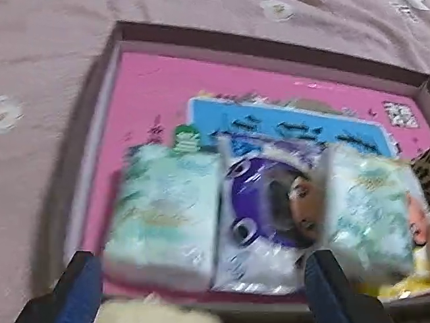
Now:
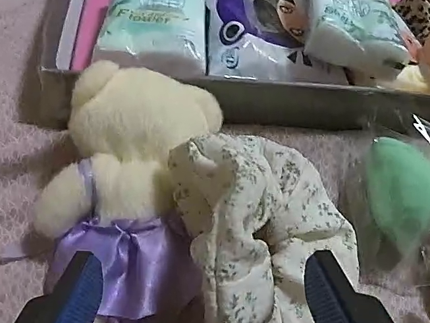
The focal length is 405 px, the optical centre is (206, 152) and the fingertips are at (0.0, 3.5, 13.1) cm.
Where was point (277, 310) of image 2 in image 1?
out of view
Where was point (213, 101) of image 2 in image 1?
out of view
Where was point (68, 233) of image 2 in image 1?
out of view
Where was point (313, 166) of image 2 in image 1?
out of view
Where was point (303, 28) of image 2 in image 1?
[316, 219]
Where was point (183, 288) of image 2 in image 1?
out of view
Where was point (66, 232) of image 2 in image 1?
out of view
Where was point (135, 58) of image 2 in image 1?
[143, 270]
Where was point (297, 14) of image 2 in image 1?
[311, 198]
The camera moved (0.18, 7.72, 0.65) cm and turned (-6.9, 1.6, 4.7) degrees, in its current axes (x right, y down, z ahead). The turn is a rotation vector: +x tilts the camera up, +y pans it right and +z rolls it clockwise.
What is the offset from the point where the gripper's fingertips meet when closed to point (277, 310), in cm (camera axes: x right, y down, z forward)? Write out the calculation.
Match in image 1: out of view, so can't triangulate
Depth by eye ≈ 14.6 cm
Right of the camera ≈ 2.7 cm
Down from the camera ≈ 6.1 cm
From the fingertips = (right, down, depth) - fingertips = (2.7, 6.1, 14.6) - (0.0, 3.5, 13.1) = (2.7, 2.6, 1.5) cm
Would closing now pinch that exact spot? no
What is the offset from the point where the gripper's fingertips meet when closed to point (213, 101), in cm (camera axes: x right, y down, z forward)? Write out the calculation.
Match in image 1: out of view, so can't triangulate
Depth by eye ≈ 16.9 cm
Right of the camera = (x - centre x) × depth / focal length = (213 - 206) × 16.9 / 405 = 0.3 cm
Down from the camera = (y - centre y) × depth / focal length = (101 - 152) × 16.9 / 405 = -2.1 cm
From the fingertips = (right, down, depth) - fingertips = (0.3, -2.1, 16.9) - (0.0, 3.5, 13.1) = (0.3, -5.6, 3.8) cm
Would closing now pinch that exact spot? no
